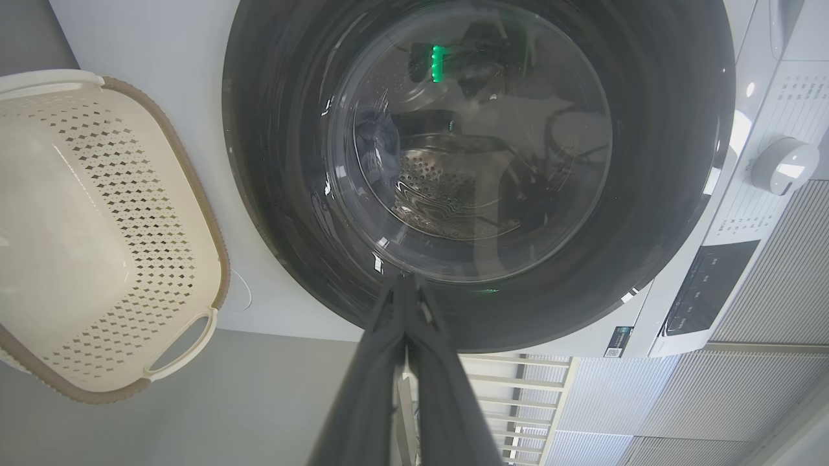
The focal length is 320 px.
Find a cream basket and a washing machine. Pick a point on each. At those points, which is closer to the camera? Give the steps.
Cream basket: pixel (113, 256), depth ≈ 40.4 cm
Washing machine: pixel (508, 147), depth ≈ 33.4 cm
Compare the depths: 33.4 < 40.4
Closer: washing machine
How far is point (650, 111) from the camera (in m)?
0.26
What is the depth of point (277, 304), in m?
0.48
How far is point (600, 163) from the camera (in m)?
0.30
